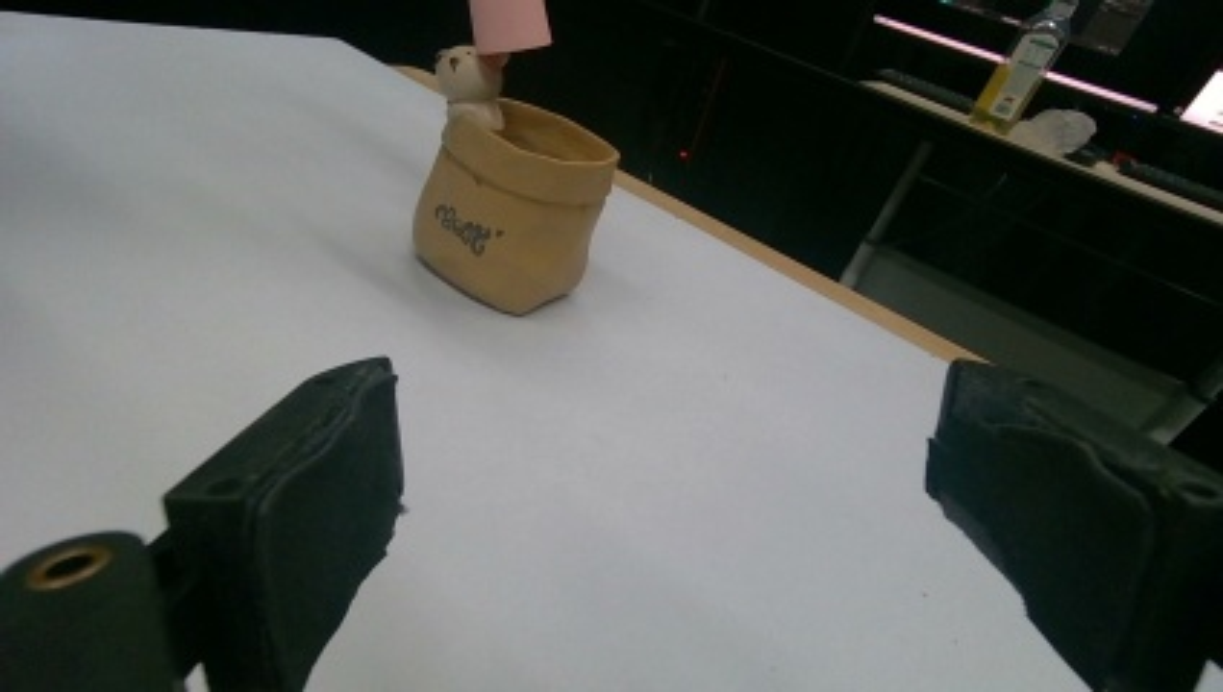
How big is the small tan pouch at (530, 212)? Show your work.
Actual span: about 7.6 cm
Edges: (429, 179), (591, 233)
Span in the image = sqrt((591 - 429)^2 + (233 - 179)^2) = 171 px
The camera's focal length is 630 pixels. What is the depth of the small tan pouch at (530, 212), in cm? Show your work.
Depth = focal length * actual span / span in the image = 630 * 7.6 / 171 = 28.0 cm
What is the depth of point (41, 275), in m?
0.224
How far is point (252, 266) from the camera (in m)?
0.266
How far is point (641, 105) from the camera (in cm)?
168.8
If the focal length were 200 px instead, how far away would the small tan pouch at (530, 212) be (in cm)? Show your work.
Depth = focal length * actual span / span in the image = 200 * 7.6 / 171 = 8.9 cm
